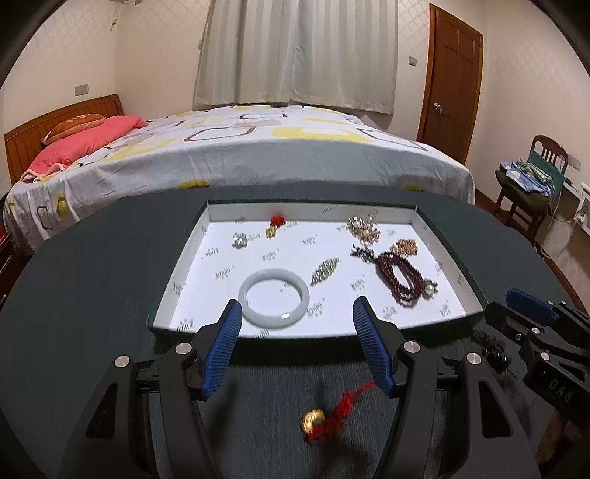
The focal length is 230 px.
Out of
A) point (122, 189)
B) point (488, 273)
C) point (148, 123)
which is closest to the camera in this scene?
point (488, 273)

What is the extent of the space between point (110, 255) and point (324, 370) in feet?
1.096

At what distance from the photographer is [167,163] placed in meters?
0.465

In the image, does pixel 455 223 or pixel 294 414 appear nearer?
pixel 294 414

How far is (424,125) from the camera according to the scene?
1.705 m

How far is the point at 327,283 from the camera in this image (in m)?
0.237

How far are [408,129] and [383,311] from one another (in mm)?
2188

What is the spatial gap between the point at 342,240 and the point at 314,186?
8.60 inches

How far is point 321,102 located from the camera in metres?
1.534

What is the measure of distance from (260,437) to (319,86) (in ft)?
6.345

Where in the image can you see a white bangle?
(273, 302)

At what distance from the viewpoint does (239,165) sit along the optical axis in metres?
0.487

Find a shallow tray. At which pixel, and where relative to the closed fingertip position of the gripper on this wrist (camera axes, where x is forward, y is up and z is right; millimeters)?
(184, 265), offset (100, 13, -126)

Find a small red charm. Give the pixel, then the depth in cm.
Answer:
(277, 222), 31.1 cm

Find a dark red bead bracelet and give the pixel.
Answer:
[400, 276]

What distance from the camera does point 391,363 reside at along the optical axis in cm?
6.8

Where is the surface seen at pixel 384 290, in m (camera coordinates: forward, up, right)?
(0.231, -0.049, 0.095)

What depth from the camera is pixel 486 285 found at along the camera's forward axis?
0.238m

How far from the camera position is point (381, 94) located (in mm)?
1510

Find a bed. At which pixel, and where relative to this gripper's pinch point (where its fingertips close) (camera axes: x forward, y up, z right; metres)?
(258, 147), offset (0.349, 0.260, -0.089)

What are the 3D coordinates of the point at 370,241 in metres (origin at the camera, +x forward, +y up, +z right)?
(0.297, 0.006, 0.100)

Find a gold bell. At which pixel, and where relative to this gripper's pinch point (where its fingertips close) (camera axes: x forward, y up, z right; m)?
(313, 422), offset (-0.007, -0.089, 0.011)

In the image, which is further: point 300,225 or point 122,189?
point 122,189
